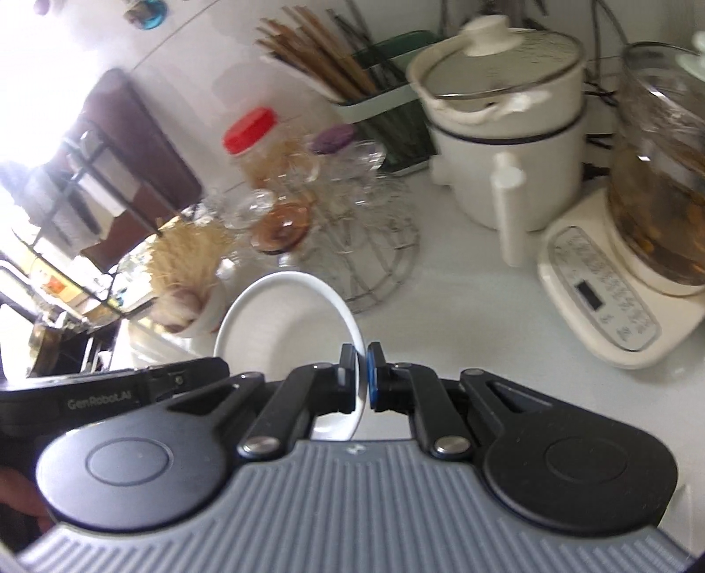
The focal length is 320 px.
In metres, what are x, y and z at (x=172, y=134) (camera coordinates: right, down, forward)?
(-0.322, -0.239, 0.466)

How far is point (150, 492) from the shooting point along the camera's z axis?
0.036 meters

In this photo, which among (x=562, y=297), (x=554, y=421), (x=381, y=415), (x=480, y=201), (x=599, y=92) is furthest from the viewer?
(x=599, y=92)

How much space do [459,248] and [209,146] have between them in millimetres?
443

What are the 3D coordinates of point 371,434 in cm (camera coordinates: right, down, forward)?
(1.2, 15.3, 28.2)

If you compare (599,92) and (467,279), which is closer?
(467,279)

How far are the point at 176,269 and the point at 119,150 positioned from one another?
0.236m

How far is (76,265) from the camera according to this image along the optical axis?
1.835 ft

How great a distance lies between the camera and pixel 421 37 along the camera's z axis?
367 mm

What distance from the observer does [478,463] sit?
0.051 m

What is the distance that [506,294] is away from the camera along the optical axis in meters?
0.303

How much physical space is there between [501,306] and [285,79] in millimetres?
430

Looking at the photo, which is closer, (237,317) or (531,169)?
(237,317)

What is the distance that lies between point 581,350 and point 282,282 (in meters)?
0.259

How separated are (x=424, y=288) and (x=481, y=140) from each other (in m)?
0.168

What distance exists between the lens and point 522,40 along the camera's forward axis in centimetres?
20.6

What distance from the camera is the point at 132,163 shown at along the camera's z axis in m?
0.424

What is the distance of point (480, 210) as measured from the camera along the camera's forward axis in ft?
1.092

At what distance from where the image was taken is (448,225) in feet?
1.252

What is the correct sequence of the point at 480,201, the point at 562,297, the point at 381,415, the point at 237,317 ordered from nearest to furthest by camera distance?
the point at 237,317, the point at 562,297, the point at 381,415, the point at 480,201

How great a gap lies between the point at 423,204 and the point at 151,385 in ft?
1.201

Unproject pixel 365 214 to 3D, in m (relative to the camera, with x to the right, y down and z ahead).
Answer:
(0.007, -0.058, 0.328)

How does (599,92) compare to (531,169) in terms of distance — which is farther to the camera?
(599,92)
